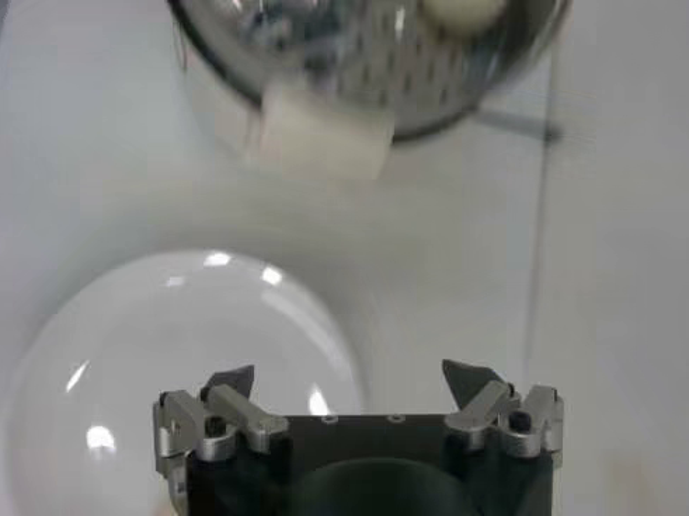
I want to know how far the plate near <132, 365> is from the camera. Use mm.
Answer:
414 mm or so.
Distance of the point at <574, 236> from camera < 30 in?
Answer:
Yes
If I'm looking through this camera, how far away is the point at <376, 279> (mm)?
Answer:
I'd say 493 mm.
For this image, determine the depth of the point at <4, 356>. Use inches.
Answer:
The camera is 15.3 in from the point at <4, 356>.
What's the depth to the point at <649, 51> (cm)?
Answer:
Looks like 45.4 cm.
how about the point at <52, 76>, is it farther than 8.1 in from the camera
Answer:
Yes
